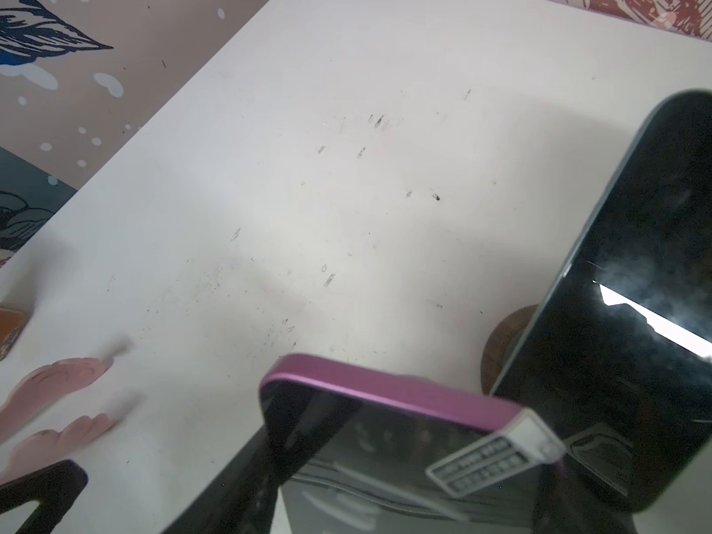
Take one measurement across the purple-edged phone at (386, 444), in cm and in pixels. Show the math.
Actual size: about 7.0 cm
Opposite edges: (270, 444), (560, 444)
Apparent size = 560 - 270 = 290 px
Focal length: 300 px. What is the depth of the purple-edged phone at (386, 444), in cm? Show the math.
Distance = focal length * actual size / apparent size = 300 * 7.0 / 290 = 7.2 cm
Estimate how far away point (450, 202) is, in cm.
25.2
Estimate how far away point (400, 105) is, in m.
0.297
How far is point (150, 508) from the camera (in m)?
0.198
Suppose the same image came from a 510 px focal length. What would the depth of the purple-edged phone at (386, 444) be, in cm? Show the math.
Distance = focal length * actual size / apparent size = 510 * 7.0 / 290 = 12.3 cm
